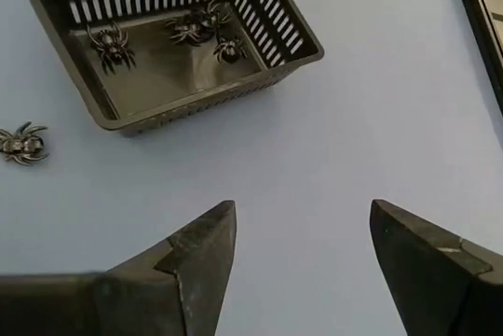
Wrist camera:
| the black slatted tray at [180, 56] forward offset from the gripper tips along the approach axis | 152 mm. |
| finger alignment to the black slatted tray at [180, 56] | 84 mm left, then 54 mm up. |
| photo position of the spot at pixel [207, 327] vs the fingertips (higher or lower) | Lower. |
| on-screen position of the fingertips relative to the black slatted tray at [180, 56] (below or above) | Below. |
